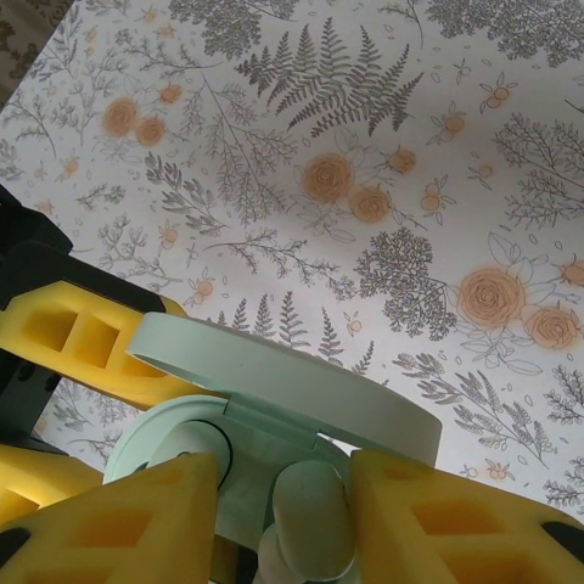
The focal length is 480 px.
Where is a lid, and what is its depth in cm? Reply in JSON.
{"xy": [303, 389], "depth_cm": 8.1}
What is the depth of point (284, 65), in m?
0.398
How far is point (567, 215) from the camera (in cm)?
30.8
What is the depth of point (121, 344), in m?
0.111
